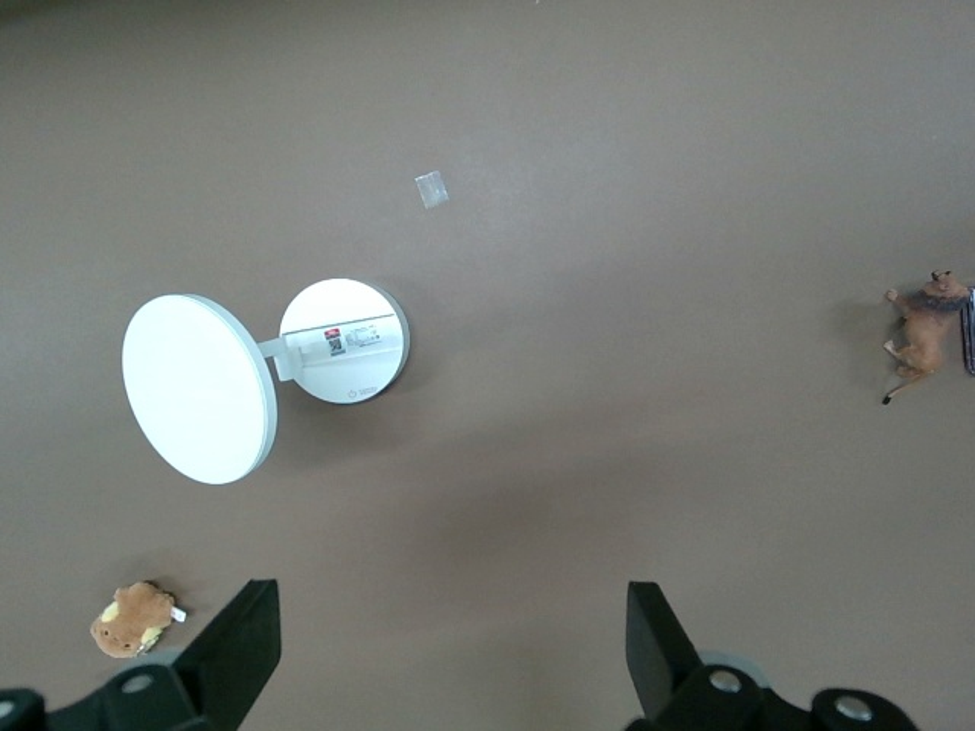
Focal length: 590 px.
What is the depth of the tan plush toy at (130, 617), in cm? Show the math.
Real span ≈ 6.2 cm
Edges: (114, 599), (154, 643)
Span in the image = sqrt((154 - 114)^2 + (643 - 599)^2) = 59 px
Distance from the camera = focal length * real span / span in the image = 590 * 6.2 / 59 = 62.0 cm
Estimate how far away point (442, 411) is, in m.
0.590
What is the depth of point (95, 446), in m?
0.605
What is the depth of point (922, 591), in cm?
60.5
